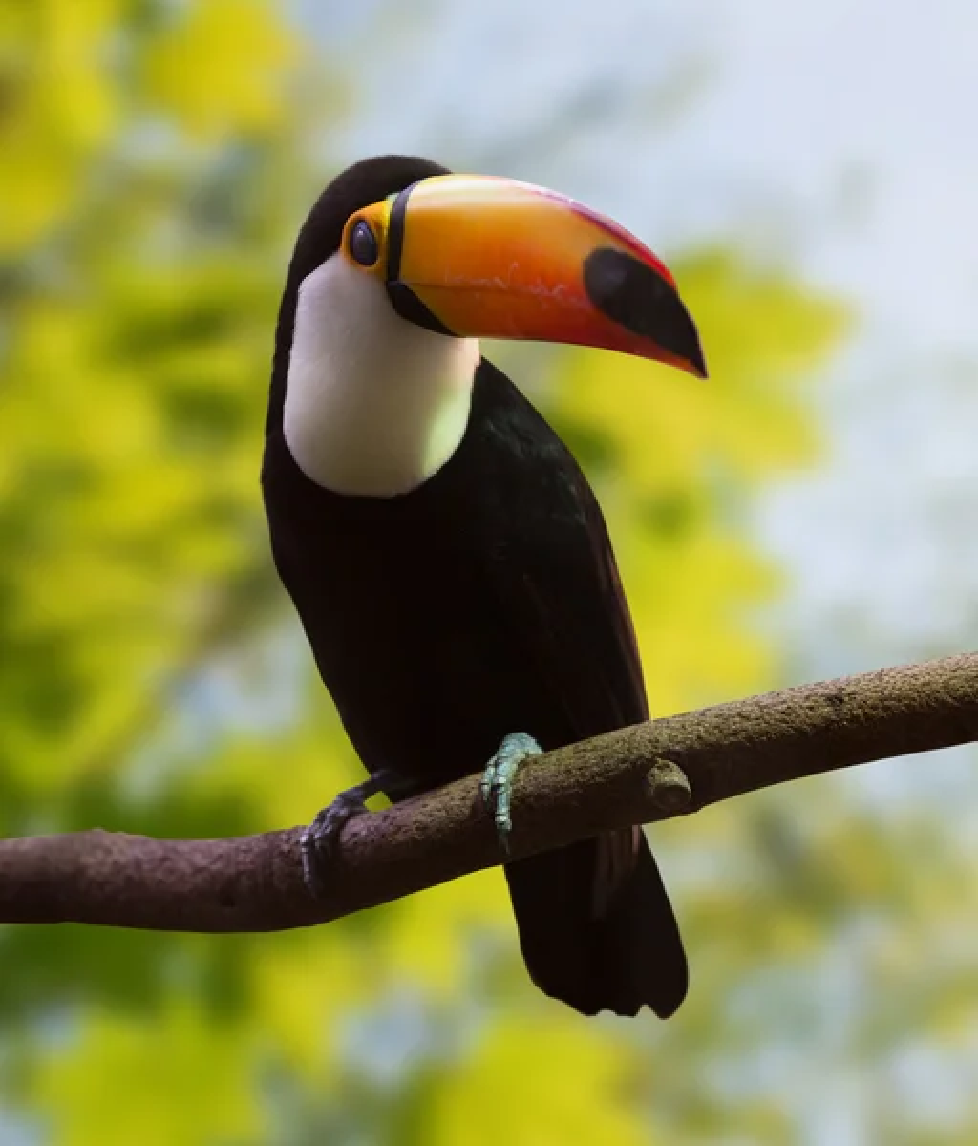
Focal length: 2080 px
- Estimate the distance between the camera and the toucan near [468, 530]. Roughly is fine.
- 104 cm
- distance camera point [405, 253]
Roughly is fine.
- 101 cm
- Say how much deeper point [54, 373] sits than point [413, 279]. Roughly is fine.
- 35 cm
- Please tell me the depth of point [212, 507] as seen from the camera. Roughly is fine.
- 137 cm
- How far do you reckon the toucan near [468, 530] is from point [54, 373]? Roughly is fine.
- 44 cm
